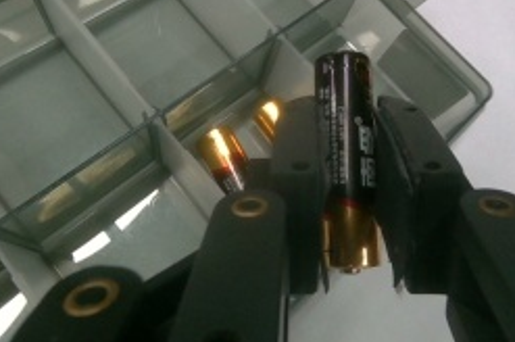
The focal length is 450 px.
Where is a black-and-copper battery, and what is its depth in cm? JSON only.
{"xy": [342, 90], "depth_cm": 9.3}
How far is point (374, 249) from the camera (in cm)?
9.1
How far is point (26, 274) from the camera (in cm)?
11.1
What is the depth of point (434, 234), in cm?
7.5
